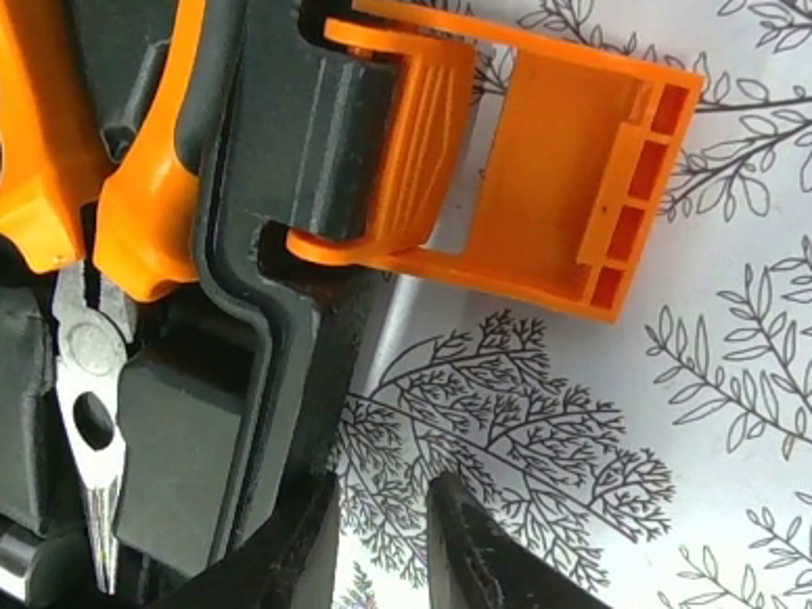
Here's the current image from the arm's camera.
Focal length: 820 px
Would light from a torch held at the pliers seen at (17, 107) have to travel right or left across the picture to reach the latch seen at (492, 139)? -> right
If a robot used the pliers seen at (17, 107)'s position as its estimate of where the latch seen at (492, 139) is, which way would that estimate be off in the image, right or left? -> left
